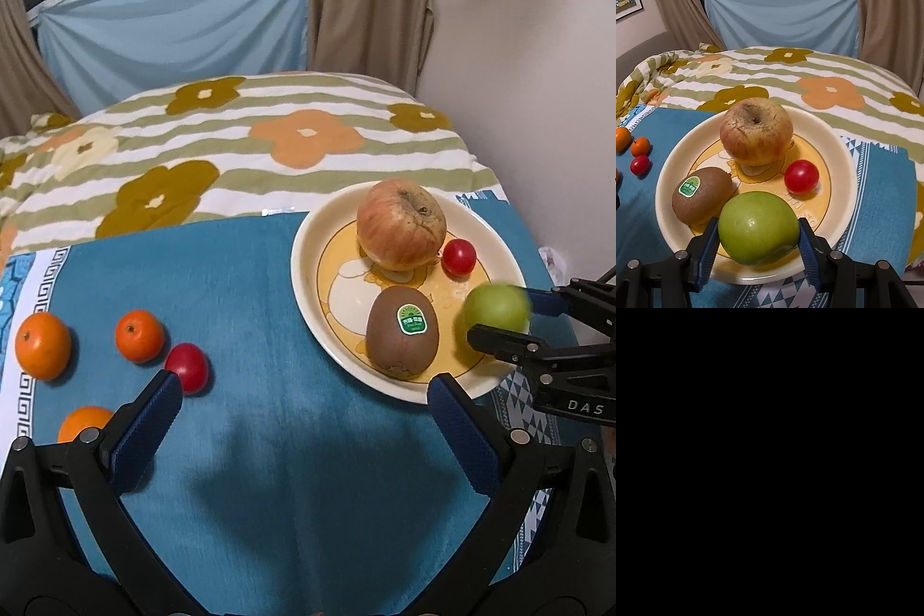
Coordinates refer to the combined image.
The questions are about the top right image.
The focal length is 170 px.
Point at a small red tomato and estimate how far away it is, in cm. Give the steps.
Position in the image: (801, 177)
Edge pixels: (794, 161), (808, 194)
Apparent size = sqrt((808 - 794)**2 + (194 - 161)**2) = 36 px
True size ~ 3.3 cm
Depth = focal length * true size / apparent size = 170 * 3.3 / 36 = 15.6 cm
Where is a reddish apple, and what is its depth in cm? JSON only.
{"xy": [757, 132], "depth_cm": 13.8}
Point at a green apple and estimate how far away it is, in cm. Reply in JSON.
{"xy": [758, 228], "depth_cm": 9.3}
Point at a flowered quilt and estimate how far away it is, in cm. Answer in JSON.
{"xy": [812, 81], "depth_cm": 60.8}
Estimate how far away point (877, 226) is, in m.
0.129
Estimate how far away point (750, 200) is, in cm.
10.4
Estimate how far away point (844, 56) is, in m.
0.714
